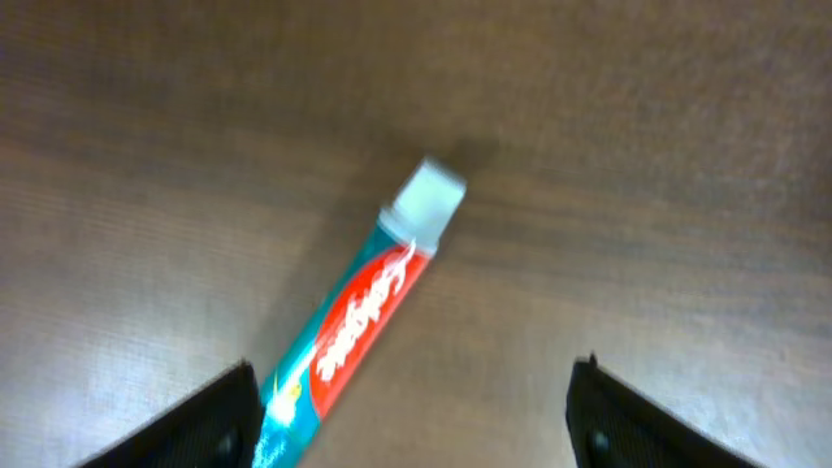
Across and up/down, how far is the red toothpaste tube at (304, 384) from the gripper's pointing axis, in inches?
Left by 1.4 inches, down by 1.3 inches
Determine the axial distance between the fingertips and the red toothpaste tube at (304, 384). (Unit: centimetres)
Approx. 3.3 centimetres
